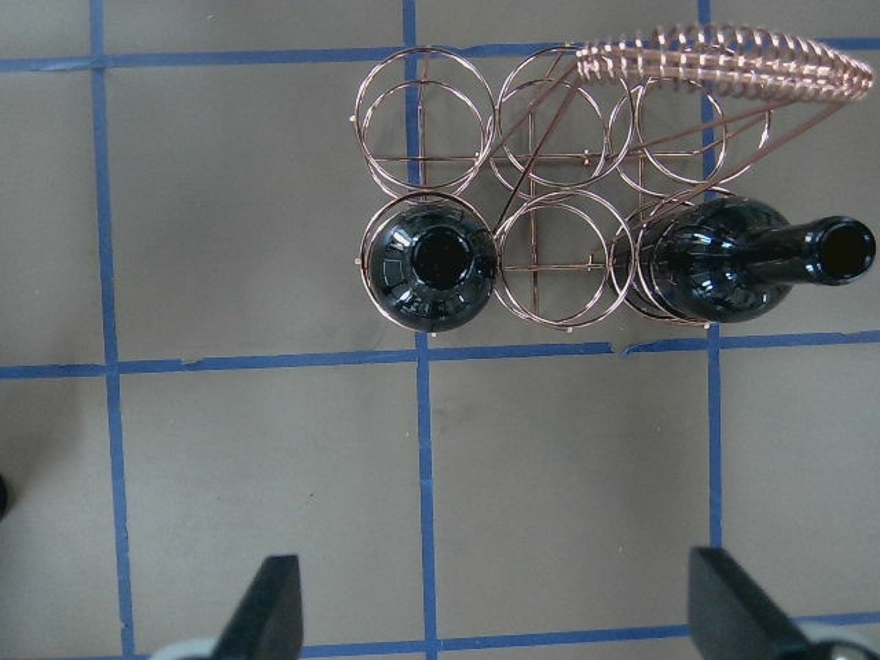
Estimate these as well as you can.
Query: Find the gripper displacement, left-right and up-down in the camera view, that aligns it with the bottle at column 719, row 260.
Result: Right: 136 mm, up: 79 mm
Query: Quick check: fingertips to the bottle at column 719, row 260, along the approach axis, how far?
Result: 190 mm
